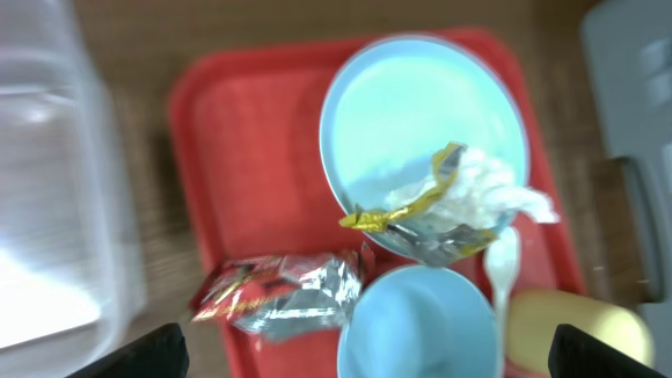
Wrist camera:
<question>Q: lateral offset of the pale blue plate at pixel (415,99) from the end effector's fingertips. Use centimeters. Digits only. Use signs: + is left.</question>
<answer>-3.8</answer>
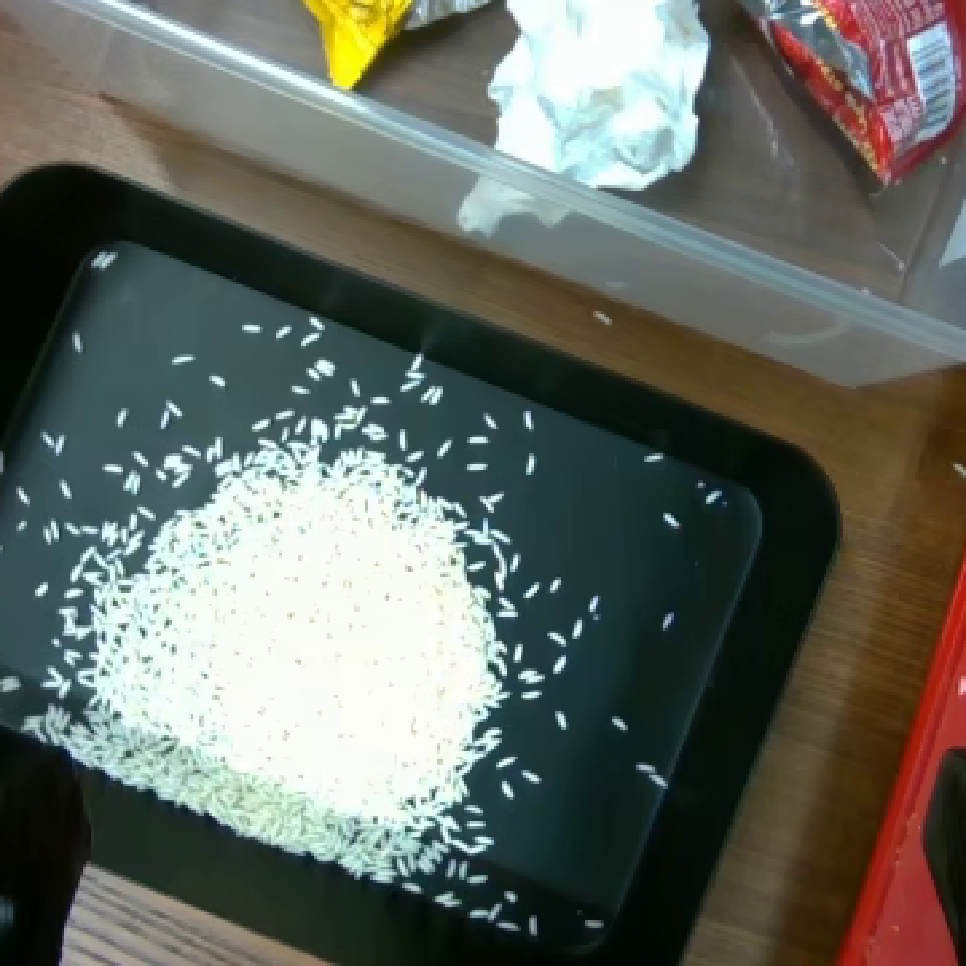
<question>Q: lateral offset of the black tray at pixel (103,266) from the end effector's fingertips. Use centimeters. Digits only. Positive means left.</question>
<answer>13.6</answer>
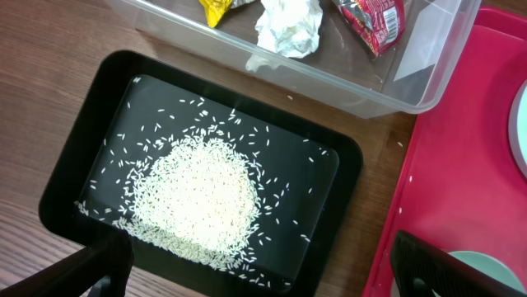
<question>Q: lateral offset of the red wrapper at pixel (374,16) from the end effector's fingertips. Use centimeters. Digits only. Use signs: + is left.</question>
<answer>-10.5</answer>
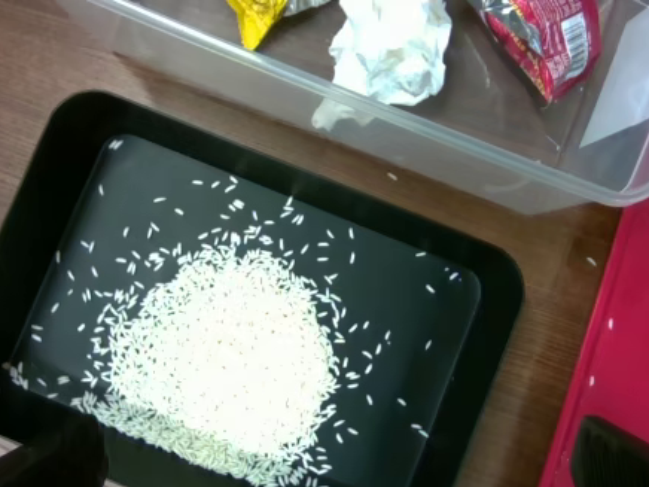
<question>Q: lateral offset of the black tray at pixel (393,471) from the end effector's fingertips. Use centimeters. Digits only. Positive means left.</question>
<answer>-3.0</answer>
